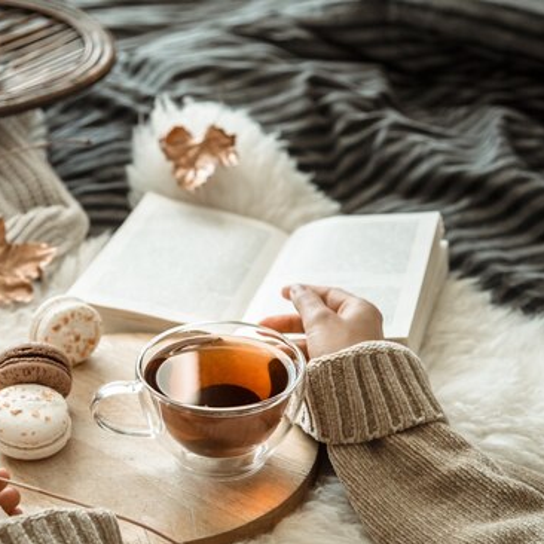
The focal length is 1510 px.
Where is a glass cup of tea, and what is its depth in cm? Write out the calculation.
Pixel: (214, 396)
Edge pixels: (91, 406), (302, 387)
Size in pixels = sqrt((302 - 91)^2 + (406 - 387)^2) = 212 px
Actual size ≈ 13.1 cm
Depth = focal length * actual size / size in pixels = 1510 * 13.1 / 212 = 93.3 cm
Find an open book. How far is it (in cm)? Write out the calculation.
Pixel: (259, 265)
Edge pixels: (78, 280), (446, 265)
Size in pixels = sqrt((446 - 78)^2 + (280 - 265)^2) = 368 px
Actual size ≈ 27.3 cm
Depth = focal length * actual size / size in pixels = 1510 * 27.3 / 368 = 112.0 cm
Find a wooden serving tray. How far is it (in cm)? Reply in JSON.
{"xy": [141, 468], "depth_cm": 94.2}
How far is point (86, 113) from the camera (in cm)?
138.2
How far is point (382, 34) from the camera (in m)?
1.421
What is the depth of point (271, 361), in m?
0.948
